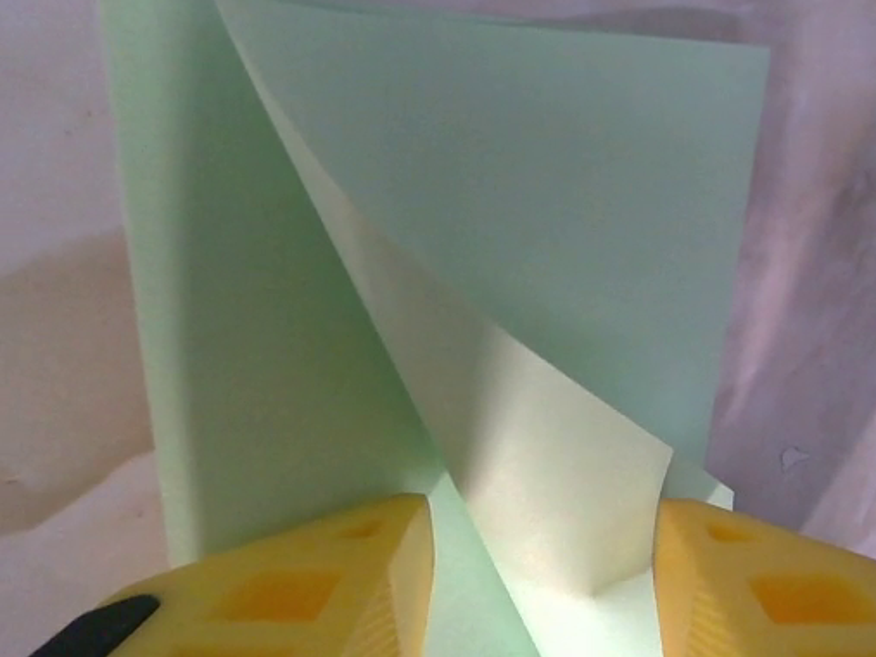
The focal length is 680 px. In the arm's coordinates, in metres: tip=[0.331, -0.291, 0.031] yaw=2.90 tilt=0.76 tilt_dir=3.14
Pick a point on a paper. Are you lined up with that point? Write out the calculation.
Paper: at (524, 191)
Spot straight below the gripper: (511, 508)
Gap right in the picture ≈ 0.007 m
Gap up in the picture ≈ 0.045 m
Picture right, in the arm's axes = (cos(yaw), sin(yaw)) = (cos(2.90), sin(2.90)) = (-0.971, 0.239)
Picture up, in the arm's axes = (-sin(yaw), cos(yaw)) = (-0.239, -0.971)
Move = gap right * picture right + gap up * picture up = 0.007 * (-0.971, 0.239) + 0.045 * (-0.239, -0.971) = (-0.018, -0.042) m
Target = tip + move = (0.331, -0.291) + (-0.018, -0.042) = (0.313, -0.333) m
Length of the move = sqrt((-0.018)^2 + (-0.042)^2) = 0.046 m
Lined up (within 0.02 m)? 0.046 >= 0.02, so no
